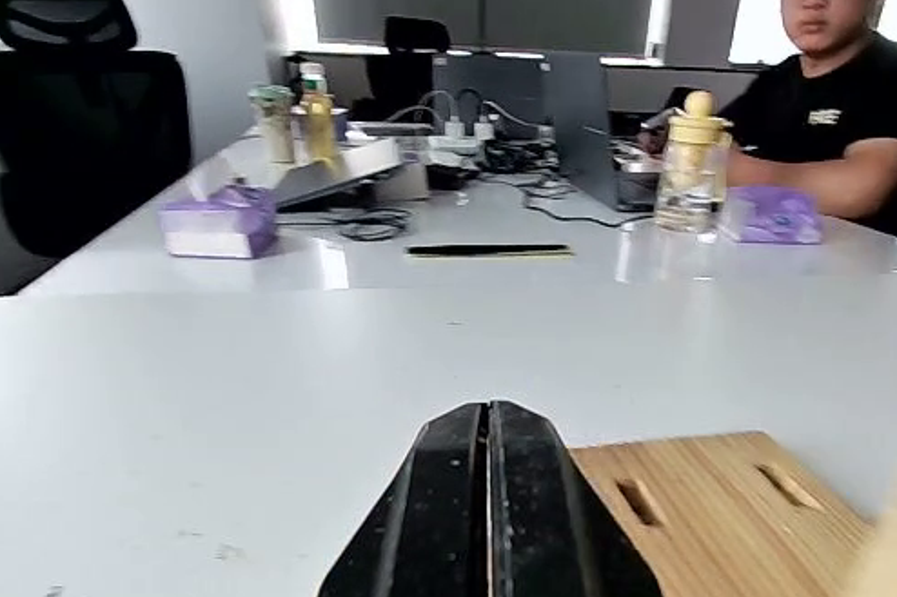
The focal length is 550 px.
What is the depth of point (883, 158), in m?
0.929
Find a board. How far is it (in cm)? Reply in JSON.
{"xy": [750, 547], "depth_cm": 26.4}
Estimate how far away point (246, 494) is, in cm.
31.1
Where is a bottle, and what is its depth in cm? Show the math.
Location: (694, 184)
Edge pixels: (665, 157), (724, 166)
Span in the image = √((724 - 665)² + (166 - 157)²) = 60 px
Physical span ≈ 8.6 cm
Distance = focal length · physical span / span in the image = 550 · 8.6 / 60 = 78.8 cm
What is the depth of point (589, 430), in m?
0.380
